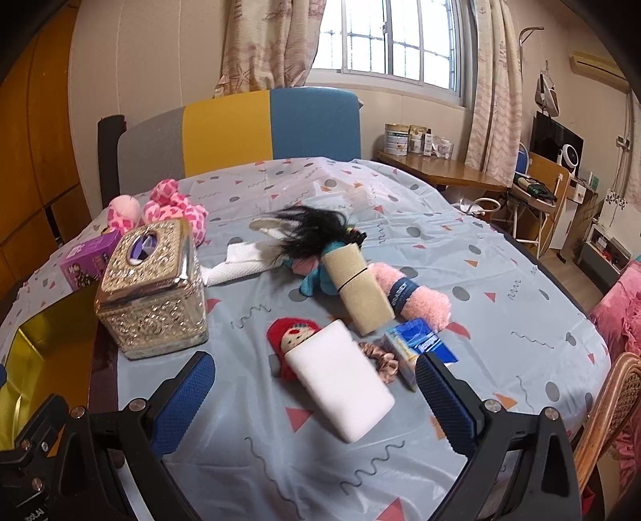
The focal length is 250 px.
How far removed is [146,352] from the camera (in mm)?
230

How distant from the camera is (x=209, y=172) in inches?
30.33

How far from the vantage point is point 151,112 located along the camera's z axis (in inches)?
33.16

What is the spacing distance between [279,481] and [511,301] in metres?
0.413

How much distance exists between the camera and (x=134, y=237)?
0.260 m

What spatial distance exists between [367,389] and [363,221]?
0.374 metres

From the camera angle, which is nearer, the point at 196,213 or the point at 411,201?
the point at 196,213

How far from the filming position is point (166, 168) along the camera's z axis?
82.9 cm

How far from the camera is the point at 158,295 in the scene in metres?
0.204

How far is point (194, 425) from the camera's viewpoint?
18.3 cm

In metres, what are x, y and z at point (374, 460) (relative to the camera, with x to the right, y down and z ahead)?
(0.050, 0.153, 0.163)

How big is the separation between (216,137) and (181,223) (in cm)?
75.2

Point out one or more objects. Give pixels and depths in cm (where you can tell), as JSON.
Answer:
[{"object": "white paper towel", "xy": [236, 265], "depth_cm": 34.8}, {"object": "red-hooded doll", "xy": [291, 337], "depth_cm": 23.7}, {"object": "brown scrunchie", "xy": [383, 359], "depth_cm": 23.9}, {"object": "pink rolled towel", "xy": [417, 297], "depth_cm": 28.0}, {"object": "blue tissue pack", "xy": [419, 349]}, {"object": "wicker chair", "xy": [613, 405]}]

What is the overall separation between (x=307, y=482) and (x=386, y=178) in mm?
772

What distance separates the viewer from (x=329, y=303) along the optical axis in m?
0.327

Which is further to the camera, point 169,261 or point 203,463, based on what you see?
point 169,261

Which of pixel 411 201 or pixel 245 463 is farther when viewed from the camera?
pixel 411 201

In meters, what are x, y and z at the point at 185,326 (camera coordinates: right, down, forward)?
(-0.140, 0.051, 0.238)
